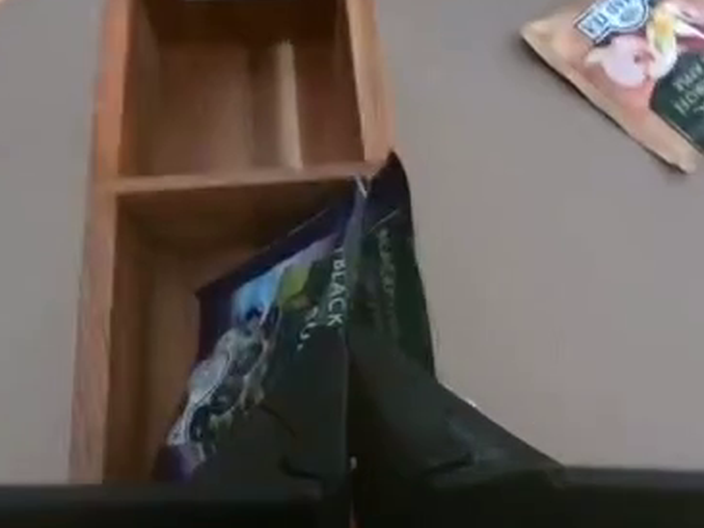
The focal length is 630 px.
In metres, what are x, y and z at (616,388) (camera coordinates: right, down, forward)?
(0.077, 0.036, 0.194)

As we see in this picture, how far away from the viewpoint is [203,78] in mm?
212

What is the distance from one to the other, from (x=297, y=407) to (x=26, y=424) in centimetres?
13.8

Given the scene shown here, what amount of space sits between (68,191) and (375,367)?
15.6cm

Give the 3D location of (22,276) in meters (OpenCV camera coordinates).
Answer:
(-0.106, 0.004, 0.191)

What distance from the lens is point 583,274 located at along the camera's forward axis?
206 mm

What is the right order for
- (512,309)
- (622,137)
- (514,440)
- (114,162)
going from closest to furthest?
(514,440), (114,162), (512,309), (622,137)

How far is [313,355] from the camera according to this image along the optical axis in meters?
0.091

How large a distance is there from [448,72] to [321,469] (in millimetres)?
196

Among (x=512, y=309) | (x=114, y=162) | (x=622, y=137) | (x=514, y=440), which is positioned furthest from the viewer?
(x=622, y=137)

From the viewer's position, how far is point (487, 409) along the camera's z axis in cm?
18.8

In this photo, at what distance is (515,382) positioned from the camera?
19.2cm

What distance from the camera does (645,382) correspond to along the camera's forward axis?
7.67 inches

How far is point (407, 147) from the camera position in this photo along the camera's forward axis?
21.8cm

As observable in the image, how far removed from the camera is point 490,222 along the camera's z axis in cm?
21.0

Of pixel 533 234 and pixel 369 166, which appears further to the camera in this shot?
pixel 533 234

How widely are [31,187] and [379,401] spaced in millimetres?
173

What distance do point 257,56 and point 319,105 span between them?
0.029 metres

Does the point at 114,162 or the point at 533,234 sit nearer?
the point at 114,162

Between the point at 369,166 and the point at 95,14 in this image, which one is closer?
the point at 369,166

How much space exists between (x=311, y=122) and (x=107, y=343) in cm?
10.5

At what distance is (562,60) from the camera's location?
0.765 feet

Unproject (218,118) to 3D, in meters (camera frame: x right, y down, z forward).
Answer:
(-0.045, -0.050, 0.207)
